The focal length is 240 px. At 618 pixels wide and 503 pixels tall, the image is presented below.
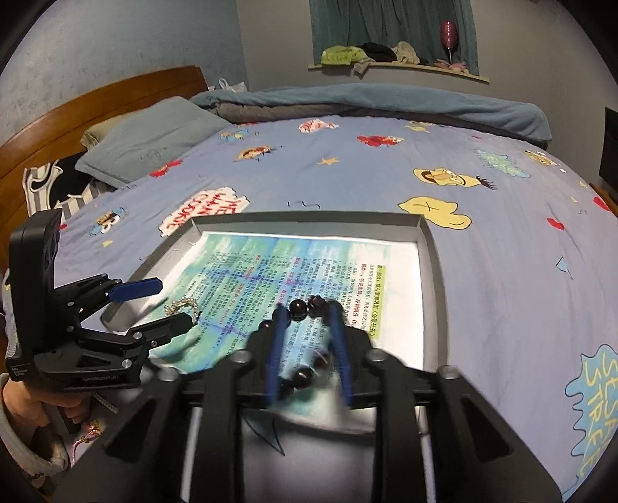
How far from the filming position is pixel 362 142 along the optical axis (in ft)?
1.871

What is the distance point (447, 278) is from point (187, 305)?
10.03 inches

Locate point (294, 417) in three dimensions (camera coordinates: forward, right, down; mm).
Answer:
(124, -7, 103)

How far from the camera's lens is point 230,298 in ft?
0.713

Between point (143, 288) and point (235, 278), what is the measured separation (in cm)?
10.1

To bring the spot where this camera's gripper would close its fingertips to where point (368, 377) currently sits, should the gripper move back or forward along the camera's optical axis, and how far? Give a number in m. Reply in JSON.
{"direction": "back", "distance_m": 0.059}

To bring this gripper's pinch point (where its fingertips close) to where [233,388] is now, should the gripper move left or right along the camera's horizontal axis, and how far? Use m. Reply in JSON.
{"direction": "left", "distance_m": 0.024}

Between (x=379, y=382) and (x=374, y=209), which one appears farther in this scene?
(x=374, y=209)

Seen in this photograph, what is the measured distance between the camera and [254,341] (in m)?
0.090

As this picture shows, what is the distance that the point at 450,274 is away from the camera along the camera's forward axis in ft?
0.635

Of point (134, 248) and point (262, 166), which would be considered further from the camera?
point (262, 166)

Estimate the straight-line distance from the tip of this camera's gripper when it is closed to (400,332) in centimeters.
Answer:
7.8

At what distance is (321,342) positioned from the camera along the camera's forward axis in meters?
0.169

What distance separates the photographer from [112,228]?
0.393 metres

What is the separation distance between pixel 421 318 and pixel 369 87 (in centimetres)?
103.2

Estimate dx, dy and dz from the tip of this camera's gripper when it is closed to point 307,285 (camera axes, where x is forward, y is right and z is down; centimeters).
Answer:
(8.5, 0.0, -0.8)

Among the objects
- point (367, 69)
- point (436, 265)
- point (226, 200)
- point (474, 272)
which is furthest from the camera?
point (367, 69)

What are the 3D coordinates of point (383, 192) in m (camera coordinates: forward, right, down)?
(0.333, 0.114, -0.091)

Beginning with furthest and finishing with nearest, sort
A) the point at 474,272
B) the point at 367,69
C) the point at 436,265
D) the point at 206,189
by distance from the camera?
the point at 367,69 > the point at 206,189 > the point at 474,272 > the point at 436,265

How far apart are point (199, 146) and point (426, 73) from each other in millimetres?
1925

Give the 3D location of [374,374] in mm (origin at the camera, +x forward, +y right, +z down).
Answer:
(70, 23, 40)

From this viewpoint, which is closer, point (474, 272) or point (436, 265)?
point (436, 265)

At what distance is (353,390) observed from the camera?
0.064m

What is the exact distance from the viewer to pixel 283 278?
8.91 inches

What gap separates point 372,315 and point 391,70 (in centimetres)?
218.6

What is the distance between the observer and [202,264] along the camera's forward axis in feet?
0.867

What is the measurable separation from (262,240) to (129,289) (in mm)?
162
